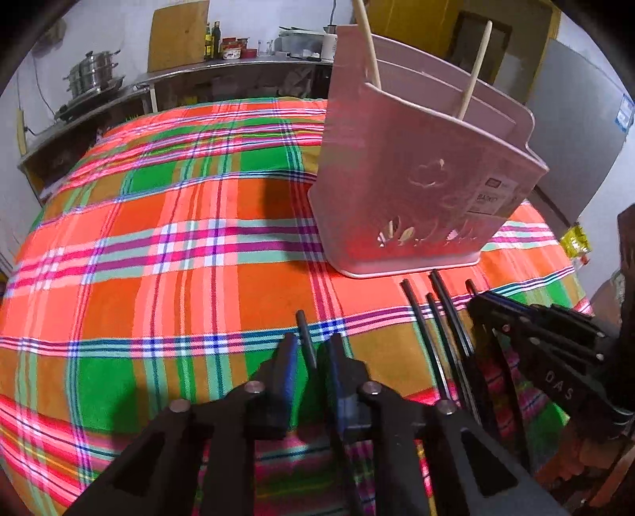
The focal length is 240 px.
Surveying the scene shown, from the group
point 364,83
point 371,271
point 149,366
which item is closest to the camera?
point 364,83

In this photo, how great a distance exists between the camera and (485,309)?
0.451 feet

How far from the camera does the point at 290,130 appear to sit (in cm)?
23.9

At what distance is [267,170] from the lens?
196mm

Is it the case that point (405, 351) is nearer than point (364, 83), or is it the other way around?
point (364, 83)

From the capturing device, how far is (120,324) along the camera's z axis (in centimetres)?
10.7

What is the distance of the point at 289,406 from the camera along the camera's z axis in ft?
0.25

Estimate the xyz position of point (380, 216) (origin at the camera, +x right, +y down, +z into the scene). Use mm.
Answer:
(34, -32, 121)

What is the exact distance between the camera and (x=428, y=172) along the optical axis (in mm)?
97

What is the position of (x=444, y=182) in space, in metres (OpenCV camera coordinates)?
(0.065, -0.048, 0.103)

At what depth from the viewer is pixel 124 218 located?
0.489 ft

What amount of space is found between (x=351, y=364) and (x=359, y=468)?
0.06 m

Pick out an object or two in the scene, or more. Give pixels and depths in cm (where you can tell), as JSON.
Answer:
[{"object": "grey fridge", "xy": [576, 127]}, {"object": "bright plaid tablecloth", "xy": [179, 238], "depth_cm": 14.7}]

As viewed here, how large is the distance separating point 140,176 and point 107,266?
0.11m

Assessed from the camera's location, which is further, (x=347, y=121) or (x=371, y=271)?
(x=371, y=271)

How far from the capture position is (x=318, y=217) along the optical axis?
0.17 metres

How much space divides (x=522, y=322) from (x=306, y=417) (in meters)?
0.14

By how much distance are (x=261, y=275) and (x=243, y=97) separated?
1508 mm
